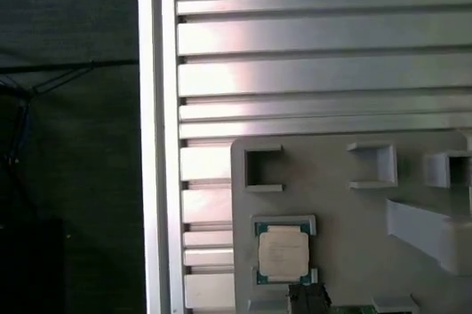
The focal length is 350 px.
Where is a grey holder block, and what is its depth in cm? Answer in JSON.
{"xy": [465, 245], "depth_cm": 18.3}
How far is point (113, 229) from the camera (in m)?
1.146
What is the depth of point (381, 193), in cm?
32.4
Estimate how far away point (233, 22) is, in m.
0.335
